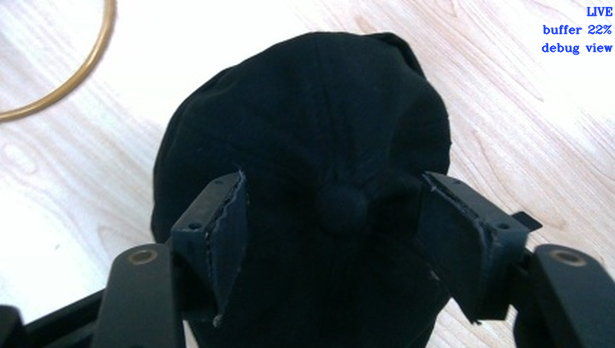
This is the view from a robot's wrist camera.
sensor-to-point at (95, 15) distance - 8.1 inches
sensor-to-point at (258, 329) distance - 4.4 inches
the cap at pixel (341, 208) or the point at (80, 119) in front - The cap at pixel (341, 208)
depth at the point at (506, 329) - 8.9 inches
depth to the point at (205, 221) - 2.8 inches
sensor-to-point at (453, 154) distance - 8.9 inches
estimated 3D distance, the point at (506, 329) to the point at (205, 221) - 9.8 inches
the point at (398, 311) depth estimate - 4.5 inches
